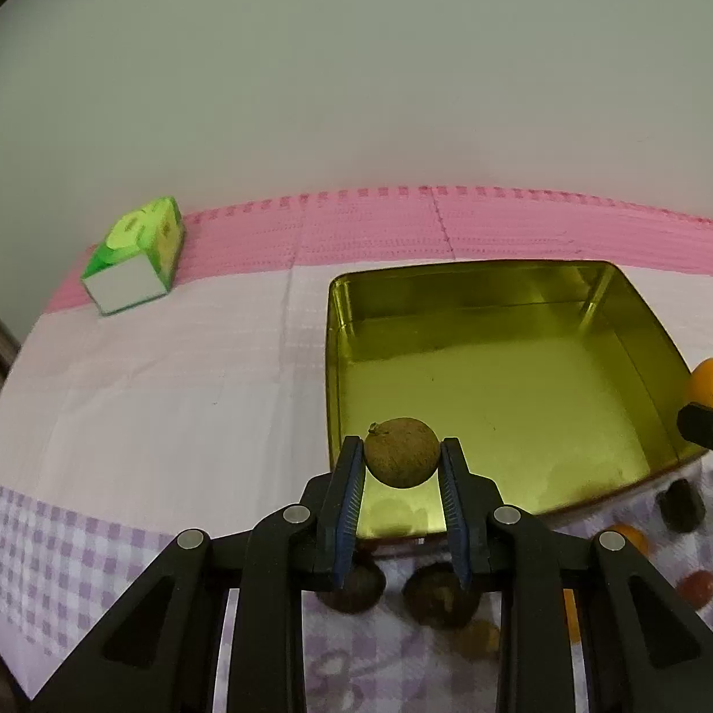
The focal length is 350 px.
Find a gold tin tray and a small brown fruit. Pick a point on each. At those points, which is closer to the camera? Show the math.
Gold tin tray: pixel (546, 364), depth: about 25.2 cm
Small brown fruit: pixel (402, 447), depth: about 11.0 cm
Depths: 11.0 < 25.2
Answer: small brown fruit
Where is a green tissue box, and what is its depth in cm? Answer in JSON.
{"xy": [131, 268], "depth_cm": 27.4}
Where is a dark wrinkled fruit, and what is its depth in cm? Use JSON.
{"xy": [434, 595], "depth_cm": 13.8}
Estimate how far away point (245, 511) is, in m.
0.19
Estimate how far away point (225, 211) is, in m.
0.41
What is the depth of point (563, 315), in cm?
28.4
